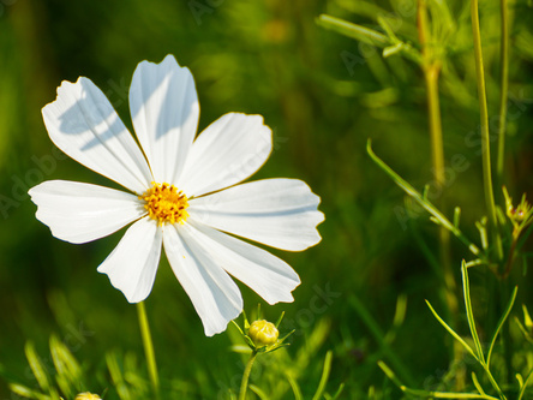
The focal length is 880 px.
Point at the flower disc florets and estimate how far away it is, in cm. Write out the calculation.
Location: (166, 203)
Edge pixels: (145, 192), (186, 216)
Size in the image = sqrt((186 - 145)**2 + (216 - 192)**2) = 48 px
True size ~ 1.2 cm
Distance = focal length * true size / size in the image = 880 * 1.2 / 48 = 22.0 cm
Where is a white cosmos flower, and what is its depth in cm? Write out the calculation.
Location: (175, 192)
Edge pixels: (46, 106), (298, 279)
Size in the image = sqrt((298 - 46)**2 + (279 - 106)**2) = 306 px
True size ~ 7.5 cm
Distance = focal length * true size / size in the image = 880 * 7.5 / 306 = 21.6 cm
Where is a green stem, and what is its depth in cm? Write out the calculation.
Location: (148, 348)
Edge pixels: (139, 302), (157, 398)
Size in the image = sqrt((157 - 139)**2 + (398 - 302)**2) = 98 px
True size ~ 2.3 cm
Distance = focal length * true size / size in the image = 880 * 2.3 / 98 = 20.7 cm
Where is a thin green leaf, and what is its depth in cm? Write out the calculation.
Location: (426, 392)
Edge pixels: (378, 365), (497, 399)
Size in the image = sqrt((497 - 378)**2 + (399 - 365)**2) = 124 px
True size ~ 3.1 cm
Distance = focal length * true size / size in the image = 880 * 3.1 / 124 = 22.0 cm
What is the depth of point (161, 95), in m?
0.221
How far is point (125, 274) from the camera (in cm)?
19.4
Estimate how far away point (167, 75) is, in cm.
22.0
